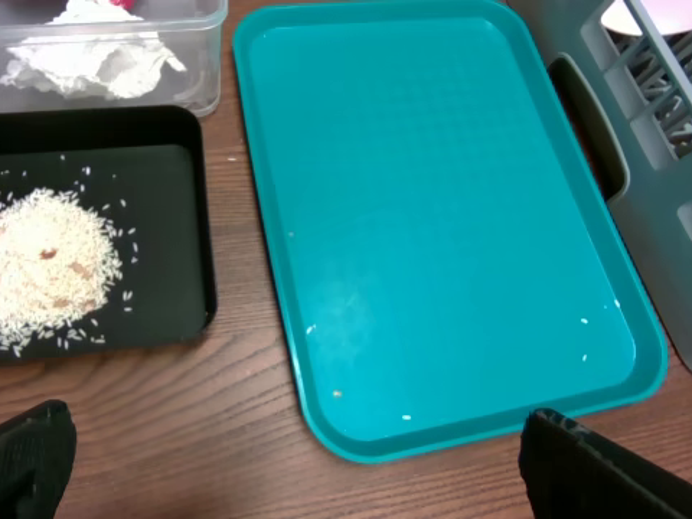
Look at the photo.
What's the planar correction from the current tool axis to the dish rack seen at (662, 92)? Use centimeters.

29 cm to the right and 3 cm up

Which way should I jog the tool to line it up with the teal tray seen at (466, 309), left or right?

right

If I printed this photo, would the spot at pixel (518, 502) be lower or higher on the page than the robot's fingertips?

lower

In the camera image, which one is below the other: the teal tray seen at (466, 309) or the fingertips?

the fingertips

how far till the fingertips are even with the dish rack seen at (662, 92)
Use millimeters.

327 mm

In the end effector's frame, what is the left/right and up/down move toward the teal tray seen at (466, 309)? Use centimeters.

13 cm to the right and 13 cm down

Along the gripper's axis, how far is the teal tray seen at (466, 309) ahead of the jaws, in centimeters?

25 cm

